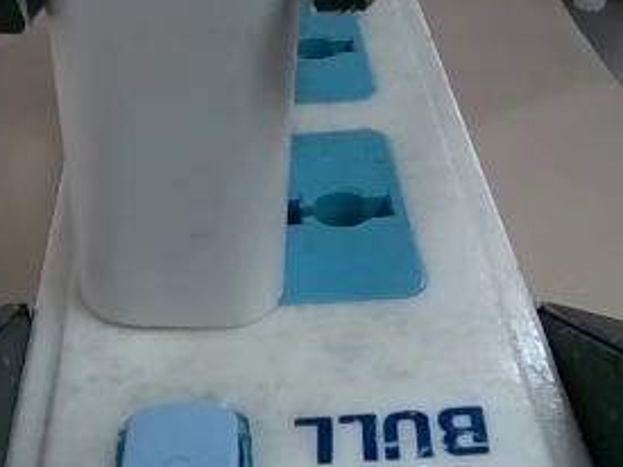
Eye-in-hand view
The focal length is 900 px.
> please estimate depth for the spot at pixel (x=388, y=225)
105 mm
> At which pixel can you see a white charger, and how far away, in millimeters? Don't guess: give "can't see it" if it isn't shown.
(x=168, y=91), 72 mm
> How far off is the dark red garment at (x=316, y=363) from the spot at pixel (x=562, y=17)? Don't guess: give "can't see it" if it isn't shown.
can't see it
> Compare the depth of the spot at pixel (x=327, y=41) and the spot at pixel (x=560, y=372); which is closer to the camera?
The spot at pixel (x=560, y=372)
